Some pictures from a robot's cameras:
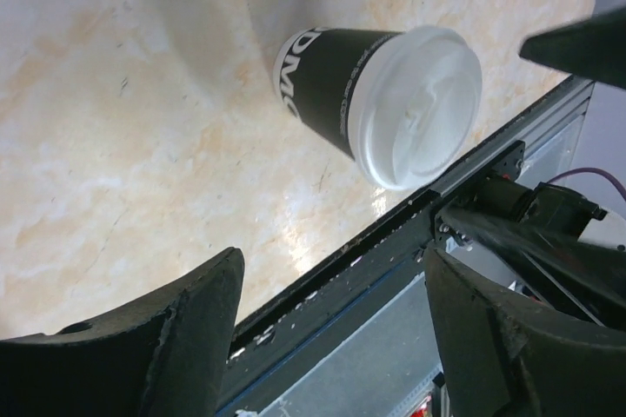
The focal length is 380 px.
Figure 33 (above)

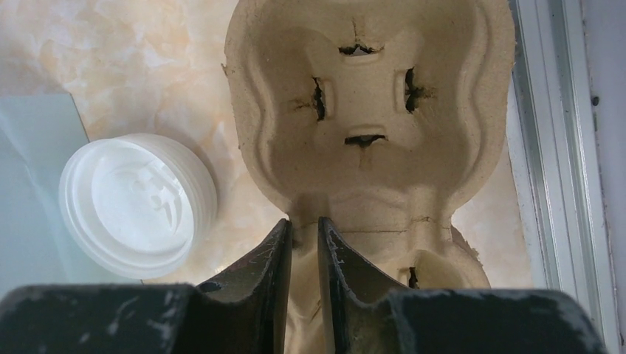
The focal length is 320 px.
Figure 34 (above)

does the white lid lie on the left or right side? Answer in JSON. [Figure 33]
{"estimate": "right"}
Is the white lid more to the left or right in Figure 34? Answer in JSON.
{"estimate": "left"}
